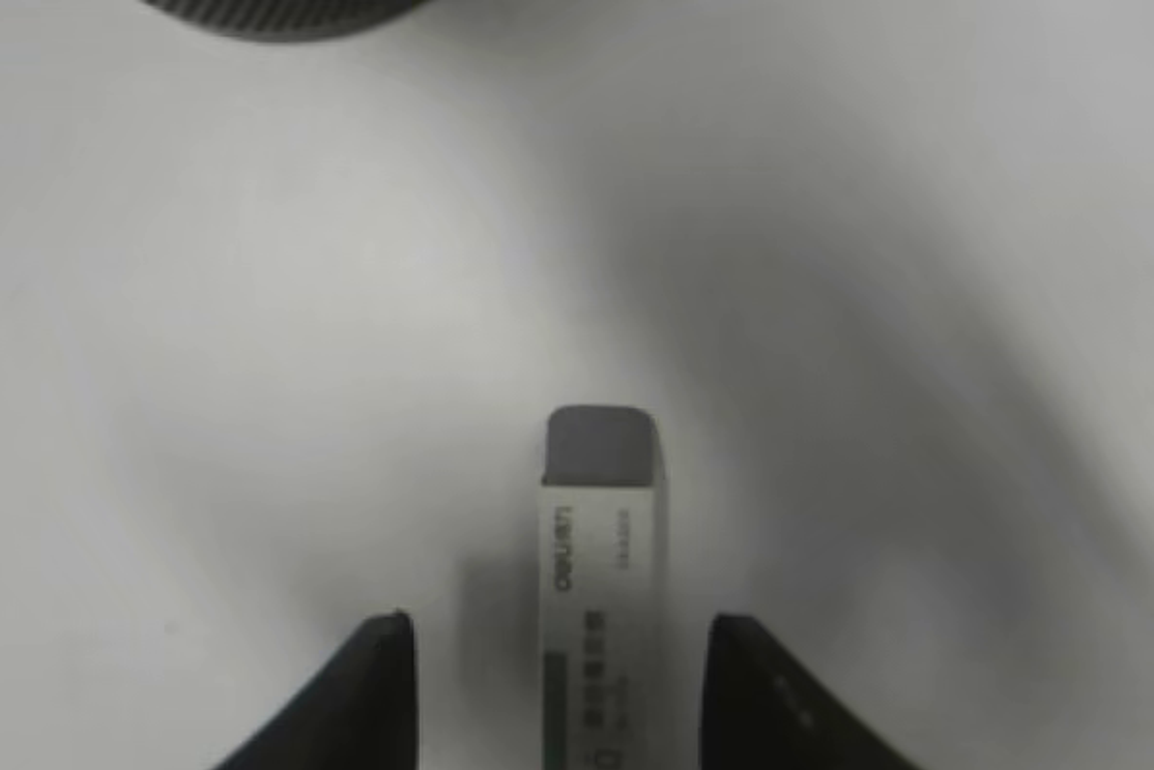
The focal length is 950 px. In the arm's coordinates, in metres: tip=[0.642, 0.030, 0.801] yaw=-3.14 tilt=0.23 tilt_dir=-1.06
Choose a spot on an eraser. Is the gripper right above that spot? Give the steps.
Eraser: pixel (596, 651)
Going straight down, the gripper lands at: (573, 645)
Offset right in the picture: about 0.003 m
Offset up in the picture: about 0.000 m
Picture right, in the arm's axes = (cos(yaw), sin(yaw)) = (cos(-3.14), sin(-3.14)) = (-1.000, -0.002)
Picture up, in the arm's axes = (-sin(yaw), cos(yaw)) = (0.002, -1.000)
Move = offset right * picture right + offset up * picture up = 0.003 * (-1.000, -0.002) + 0.000 * (0.002, -1.000) = (-0.003, 0.000) m
Target = tip + move = (0.642, 0.030) + (-0.003, 0.000) = (0.639, 0.030) m
Distance to move = sqrt((-0.003)^2 + 0.000^2) = 0.003 m
Lined up (within 0.02 m)? 0.003 < 0.02, so yes
